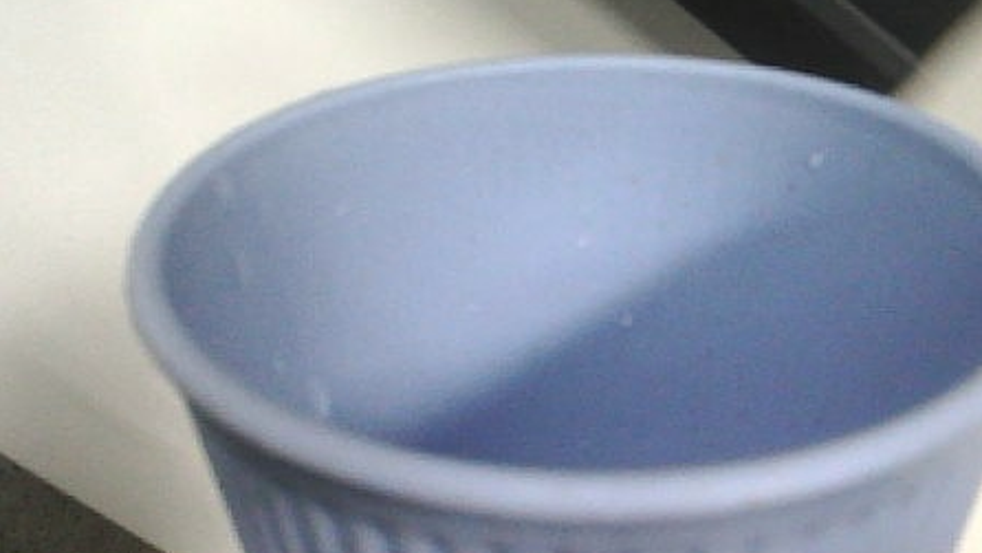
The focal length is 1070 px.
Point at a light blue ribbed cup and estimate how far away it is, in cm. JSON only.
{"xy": [599, 375], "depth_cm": 15.5}
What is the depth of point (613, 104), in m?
0.14
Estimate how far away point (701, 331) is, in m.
0.15
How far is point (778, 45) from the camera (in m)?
0.27
